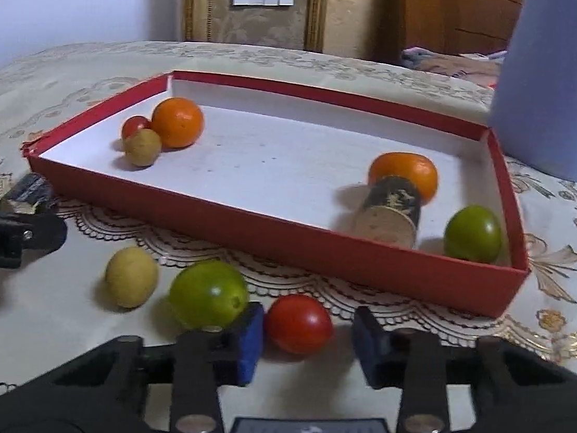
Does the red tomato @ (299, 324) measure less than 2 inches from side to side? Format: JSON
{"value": true}
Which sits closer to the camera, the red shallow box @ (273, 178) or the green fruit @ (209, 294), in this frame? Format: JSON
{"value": "green fruit"}
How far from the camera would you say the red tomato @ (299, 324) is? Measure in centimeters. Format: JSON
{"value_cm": 14.7}
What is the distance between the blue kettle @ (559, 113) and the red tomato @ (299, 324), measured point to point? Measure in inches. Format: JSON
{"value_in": 13.0}
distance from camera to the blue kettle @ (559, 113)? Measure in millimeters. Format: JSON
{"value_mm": 311}
